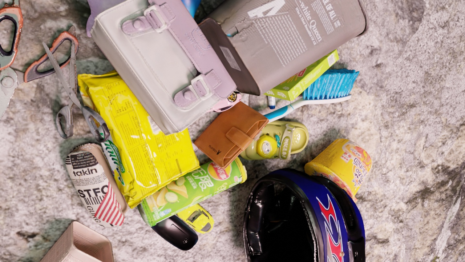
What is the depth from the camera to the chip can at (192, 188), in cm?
67.3
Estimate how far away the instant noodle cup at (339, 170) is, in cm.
81.5
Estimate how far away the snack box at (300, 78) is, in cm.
69.5
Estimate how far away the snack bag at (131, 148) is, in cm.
59.0
